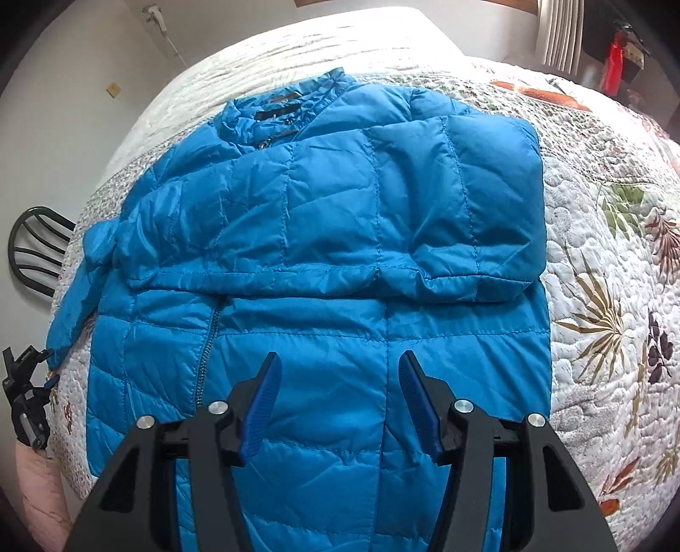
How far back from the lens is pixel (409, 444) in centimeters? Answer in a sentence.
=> I'd estimate 11.6 centimetres.
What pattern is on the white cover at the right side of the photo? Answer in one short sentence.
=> It has a quilted texture with leaf and plant designs in colours such as green, brown and red.
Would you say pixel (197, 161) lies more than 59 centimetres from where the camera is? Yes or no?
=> no
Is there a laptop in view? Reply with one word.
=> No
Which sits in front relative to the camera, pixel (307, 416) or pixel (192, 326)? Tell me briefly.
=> Going with pixel (307, 416).
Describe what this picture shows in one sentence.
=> A blue puffer jacket lies folded over on a bed with a patterned cover, with black gripper jaws in front of it and another gripper at the left near one sleeve.
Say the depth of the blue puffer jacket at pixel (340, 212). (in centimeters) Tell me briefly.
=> 17.4 centimetres, roughly.
